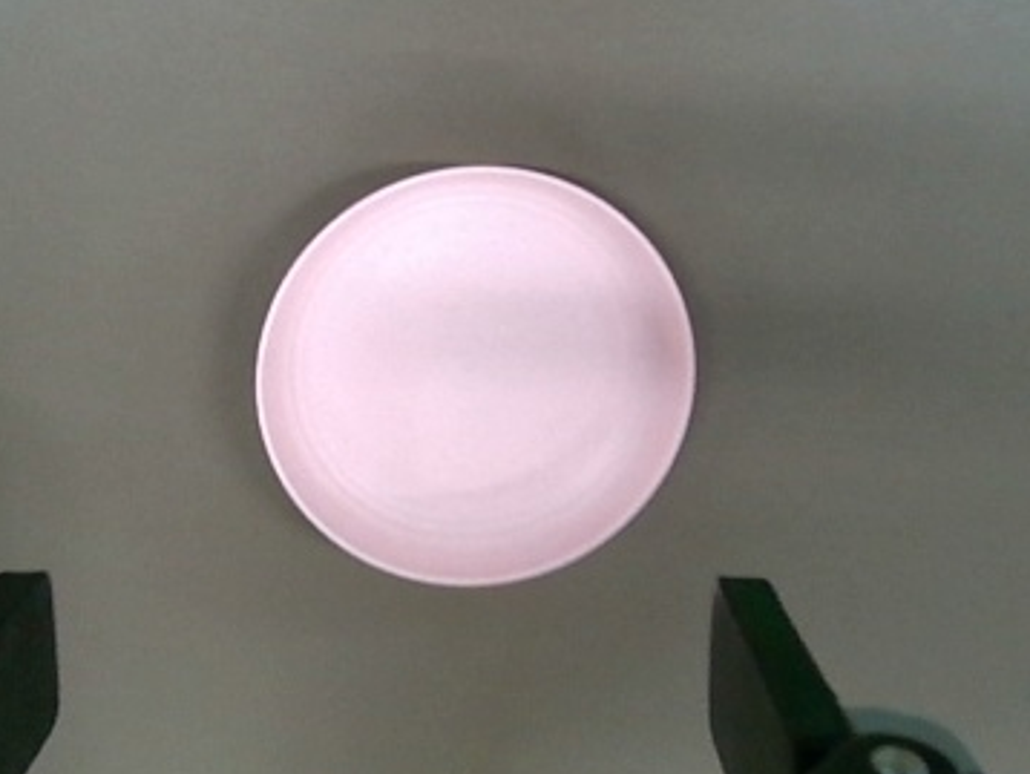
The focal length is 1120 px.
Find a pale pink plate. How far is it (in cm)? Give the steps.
Position in the image: (479, 369)
Edge pixels: (257, 375), (694, 375)
Apparent size = 694 - 257 = 437 px
True size ~ 20.0 cm
Depth = focal length * true size / apparent size = 1120 * 20.0 / 437 = 51.3 cm
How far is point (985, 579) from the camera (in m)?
0.569
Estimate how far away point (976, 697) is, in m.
0.583
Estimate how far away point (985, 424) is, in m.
0.552
